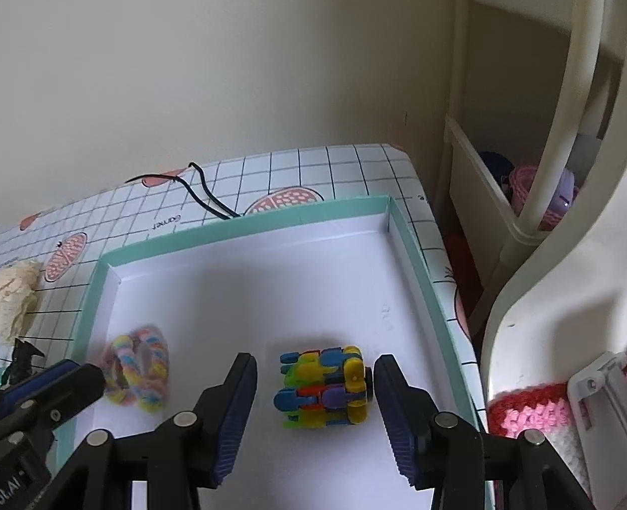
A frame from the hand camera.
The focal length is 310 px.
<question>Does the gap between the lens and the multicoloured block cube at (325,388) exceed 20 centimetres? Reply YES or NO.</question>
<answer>NO</answer>
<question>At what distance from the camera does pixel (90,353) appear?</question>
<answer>16.9 centimetres</answer>
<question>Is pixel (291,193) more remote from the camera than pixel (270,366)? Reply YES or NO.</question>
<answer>YES</answer>
